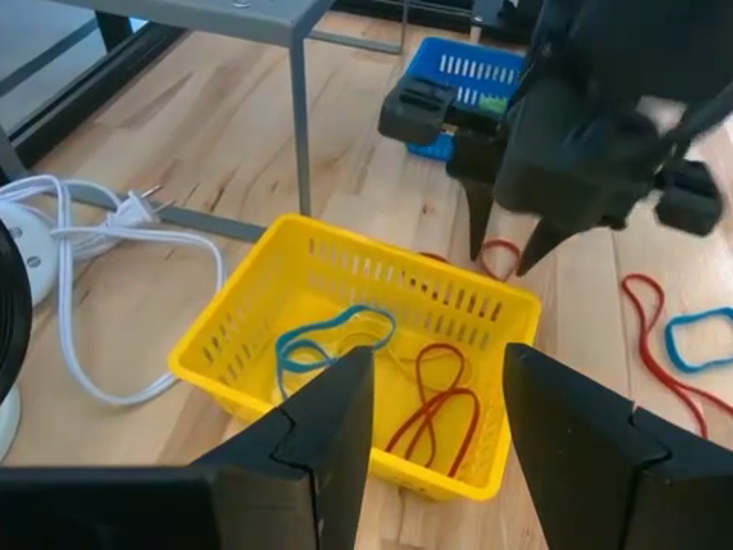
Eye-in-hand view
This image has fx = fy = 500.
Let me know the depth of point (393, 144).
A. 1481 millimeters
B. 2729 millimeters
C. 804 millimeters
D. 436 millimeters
D
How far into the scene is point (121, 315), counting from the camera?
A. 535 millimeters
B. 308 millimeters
B
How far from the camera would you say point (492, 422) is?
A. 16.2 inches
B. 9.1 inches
B
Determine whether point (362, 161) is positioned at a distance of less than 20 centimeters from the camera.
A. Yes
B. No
B
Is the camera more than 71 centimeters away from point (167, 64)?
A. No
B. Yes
A
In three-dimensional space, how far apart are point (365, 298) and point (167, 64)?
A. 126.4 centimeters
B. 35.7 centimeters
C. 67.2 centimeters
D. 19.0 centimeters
B
